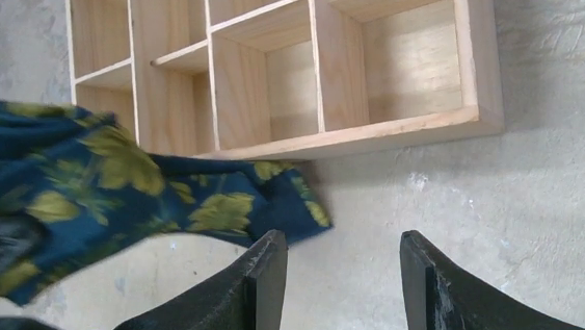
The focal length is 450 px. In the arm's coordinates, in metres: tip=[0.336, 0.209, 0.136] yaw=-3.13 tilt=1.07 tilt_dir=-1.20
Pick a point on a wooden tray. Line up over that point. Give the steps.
Wooden tray: at (297, 47)
Going straight down, the gripper lands at: (459, 233)
Gap right in the picture ~ -0.104 m
Gap up in the picture ~ 0.122 m
Picture right, in the arm's axes = (cos(yaw), sin(yaw)) = (cos(-3.13), sin(-3.13)) = (-1.000, -0.012)
Picture up, in the arm's axes = (-sin(yaw), cos(yaw)) = (0.012, -1.000)
Move = gap right * picture right + gap up * picture up = -0.104 * (-1.000, -0.012) + 0.122 * (0.012, -1.000) = (0.105, -0.121) m
Target = tip + move = (0.336, 0.209) + (0.105, -0.121) = (0.441, 0.088) m
Distance to move = sqrt(0.105**2 + (-0.121)**2) = 0.160 m
Lined up before moving (within 0.02 m)? 0.160 >= 0.02, so no
